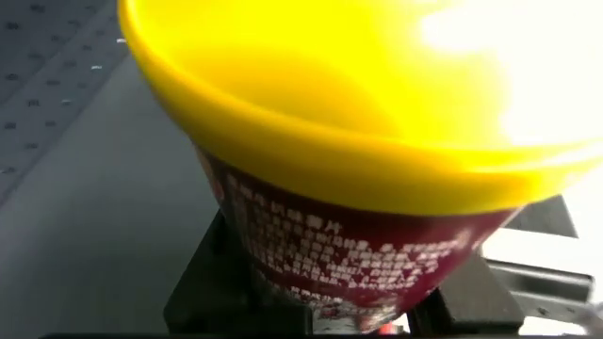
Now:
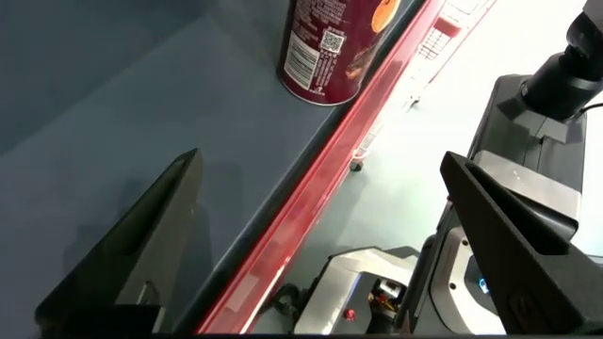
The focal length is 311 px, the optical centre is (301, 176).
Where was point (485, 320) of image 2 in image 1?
out of view
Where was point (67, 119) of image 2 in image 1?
out of view
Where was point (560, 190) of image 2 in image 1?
[561, 244]
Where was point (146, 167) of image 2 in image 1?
out of view
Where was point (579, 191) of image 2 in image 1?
[577, 237]
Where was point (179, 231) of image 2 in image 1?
on the gripper
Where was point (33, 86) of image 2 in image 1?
out of view
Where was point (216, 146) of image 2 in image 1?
out of view
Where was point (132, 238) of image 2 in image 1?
on the gripper
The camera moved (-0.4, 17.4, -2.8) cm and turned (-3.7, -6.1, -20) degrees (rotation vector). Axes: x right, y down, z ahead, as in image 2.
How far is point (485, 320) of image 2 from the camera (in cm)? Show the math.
Same point in image 1: out of view, so can't triangulate
Depth ≈ 34.0 cm
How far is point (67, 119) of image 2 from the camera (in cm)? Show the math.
Same point in image 1: out of view, so can't triangulate
Depth ≈ 19.4 cm
